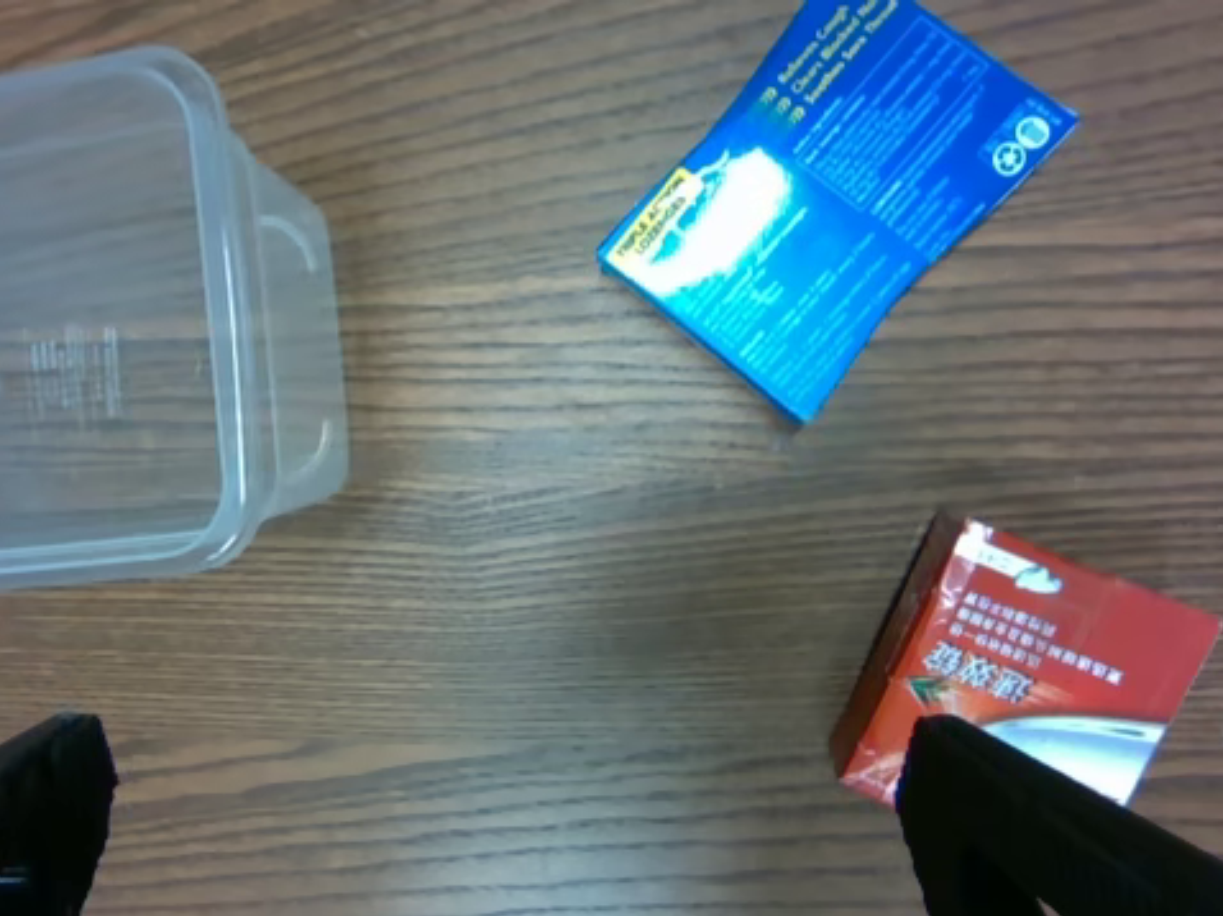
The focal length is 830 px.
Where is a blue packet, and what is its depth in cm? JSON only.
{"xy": [886, 131], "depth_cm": 23.4}
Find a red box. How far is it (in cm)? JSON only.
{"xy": [1032, 648], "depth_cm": 22.7}
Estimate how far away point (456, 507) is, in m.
0.295
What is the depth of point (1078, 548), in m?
0.255
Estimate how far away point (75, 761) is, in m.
0.089
